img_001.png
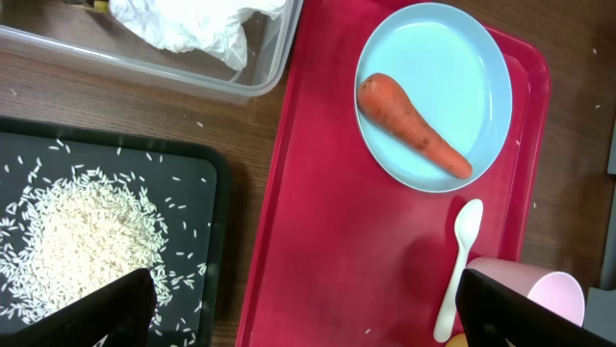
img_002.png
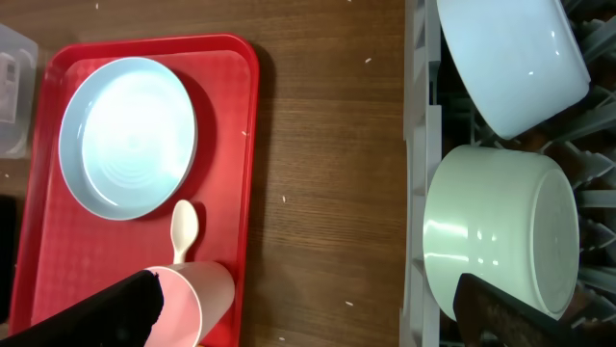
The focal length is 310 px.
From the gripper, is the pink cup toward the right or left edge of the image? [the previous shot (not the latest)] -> right
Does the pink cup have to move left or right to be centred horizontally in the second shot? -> right
